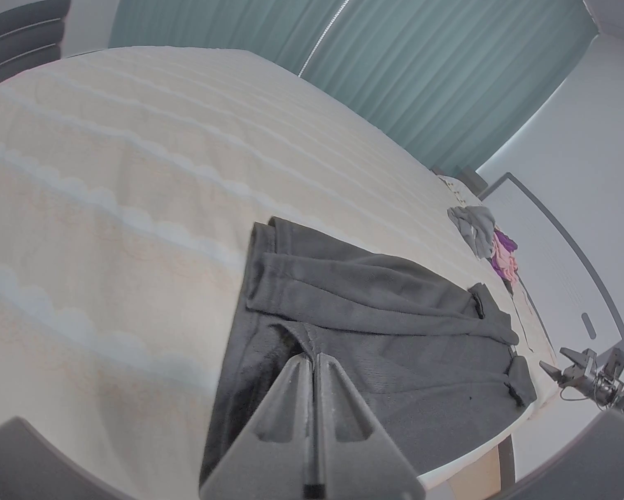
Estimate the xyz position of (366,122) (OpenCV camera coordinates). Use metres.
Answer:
(0.299, -0.700, 1.050)

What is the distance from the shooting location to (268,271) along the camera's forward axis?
0.132 m

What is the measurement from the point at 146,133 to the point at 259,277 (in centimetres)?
18.6

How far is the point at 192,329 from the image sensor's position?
103 mm

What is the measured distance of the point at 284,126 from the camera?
34.1 cm

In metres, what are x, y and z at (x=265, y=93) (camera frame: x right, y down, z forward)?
(-0.110, -0.365, 0.425)

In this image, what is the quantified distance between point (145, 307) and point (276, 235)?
10.2 centimetres

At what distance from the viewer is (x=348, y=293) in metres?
0.154

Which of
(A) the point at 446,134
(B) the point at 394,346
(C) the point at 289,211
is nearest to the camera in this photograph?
(B) the point at 394,346

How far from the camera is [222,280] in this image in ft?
0.426

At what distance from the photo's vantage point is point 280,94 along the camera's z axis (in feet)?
1.579

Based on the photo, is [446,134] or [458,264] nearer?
[458,264]

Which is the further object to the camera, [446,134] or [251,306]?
[446,134]

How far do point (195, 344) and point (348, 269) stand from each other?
4.57 inches

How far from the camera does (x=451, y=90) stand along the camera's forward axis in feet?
3.805

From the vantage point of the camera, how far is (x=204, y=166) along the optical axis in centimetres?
18.0

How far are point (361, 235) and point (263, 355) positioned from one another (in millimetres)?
187

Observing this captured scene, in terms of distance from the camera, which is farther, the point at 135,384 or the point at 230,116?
the point at 230,116

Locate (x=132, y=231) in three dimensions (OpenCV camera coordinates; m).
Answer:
(-0.114, -0.012, 0.111)

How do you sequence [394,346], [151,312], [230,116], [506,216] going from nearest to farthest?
[151,312] → [394,346] → [230,116] → [506,216]

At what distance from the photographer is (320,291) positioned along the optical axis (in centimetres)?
14.0

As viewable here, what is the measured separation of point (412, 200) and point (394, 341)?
431 millimetres

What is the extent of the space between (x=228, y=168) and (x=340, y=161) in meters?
0.237
